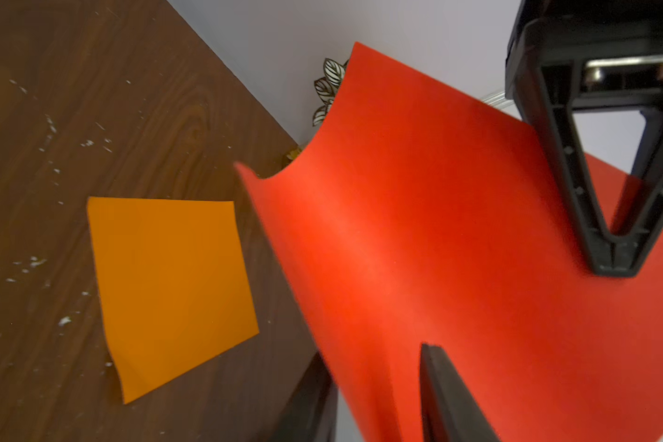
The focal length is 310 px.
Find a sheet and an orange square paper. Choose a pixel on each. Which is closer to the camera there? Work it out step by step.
Sheet: pixel (437, 221), depth ≈ 14.3 cm
Orange square paper: pixel (171, 290), depth ≈ 39.3 cm
Compare the depths: 14.3 < 39.3
Closer to the camera: sheet
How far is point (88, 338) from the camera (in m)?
0.298
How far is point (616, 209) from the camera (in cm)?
11.3
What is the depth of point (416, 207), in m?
0.148
